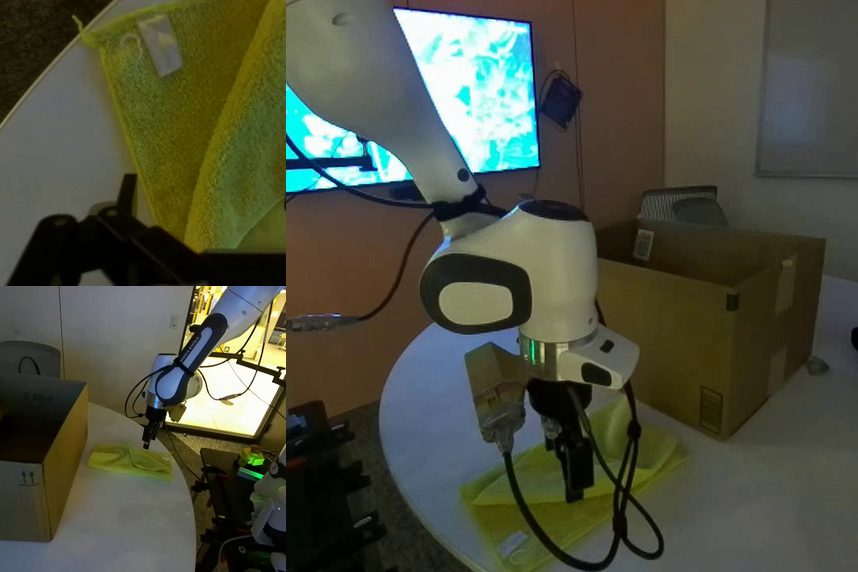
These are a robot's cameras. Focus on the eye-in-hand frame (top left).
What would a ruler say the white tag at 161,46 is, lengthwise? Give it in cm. Around 3.8 cm, longest side.
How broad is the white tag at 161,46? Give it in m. Looks like 0.020 m.
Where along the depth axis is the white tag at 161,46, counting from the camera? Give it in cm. About 19.8 cm from the camera.
